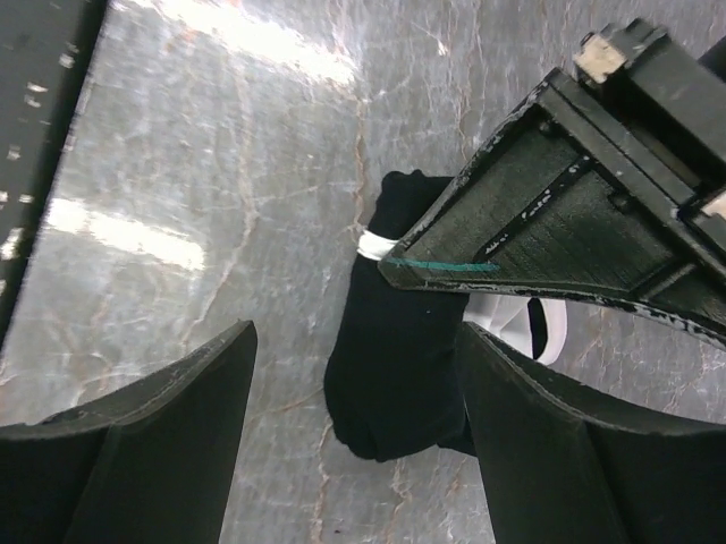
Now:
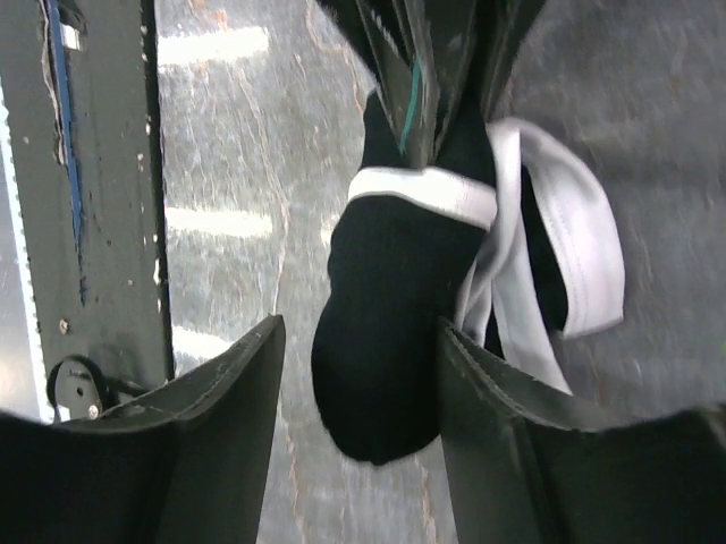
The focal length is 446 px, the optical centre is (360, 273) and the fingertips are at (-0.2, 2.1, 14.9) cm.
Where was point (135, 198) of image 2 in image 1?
[4, 137]
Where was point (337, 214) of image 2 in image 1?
[308, 240]
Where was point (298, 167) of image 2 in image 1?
[279, 183]
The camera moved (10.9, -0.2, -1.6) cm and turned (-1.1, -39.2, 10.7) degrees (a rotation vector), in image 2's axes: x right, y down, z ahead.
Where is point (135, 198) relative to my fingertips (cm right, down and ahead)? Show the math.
In image 1: (4, 137)
Lens distortion: small
Corrected for the turn = (4, 137) rotated by (1.1, 39.2, -10.7) degrees = (348, 188)
Shift in x = 348 - 135 = 213 px
Pixels from centre = 348 - 360 = -12 px
Depth = (focal length · move right - pixels from centre · move ahead) / shift = (446 · 10.9 - (-12) · (-1.6)) / 213 = (4861.4 - 19.2) / 213 = 4842.2 / 213 = 22.7 cm
Right of the camera = (x - centre x) · depth / focal length = (135 - 360) · 22.7 / 446 = -11.5 cm
Down from the camera = (y - centre y) · depth / focal length = (198 - 273) · 22.7 / 446 = -3.8 cm
Offset = (right, down, depth) - fingertips = (-11.5, -3.8, 22.7) - (-0.2, 2.1, 14.9) = (-11.3, -5.9, 7.8) cm
Is that point where the fingertips would close? no
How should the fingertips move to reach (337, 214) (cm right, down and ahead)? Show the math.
In image 1: (308, 240)
Lens distortion: small
Corrected for the turn = (308, 240) rotated by (1.1, 39.2, -10.7) degrees = (635, 204)
Shift in x = 635 - 337 = 298 px
Pixels from centre = 635 - 360 = 275 px
Depth = (focal length · move right - pixels from centre · move ahead) / shift = (446 · 10.9 - 275 · (-1.6)) / 298 = (4861.4 - (-440)) / 298 = 5301.4 / 298 = 17.8 cm
Right of the camera = (x - centre x) · depth / focal length = (337 - 360) · 17.8 / 446 = -0.9 cm
Down from the camera = (y - centre y) · depth / focal length = (214 - 273) · 17.8 / 446 = -2.4 cm
Offset = (right, down, depth) - fingertips = (-0.9, -2.4, 17.8) - (-0.2, 2.1, 14.9) = (-0.7, -4.5, 2.9) cm
Is that point where the fingertips would close? no
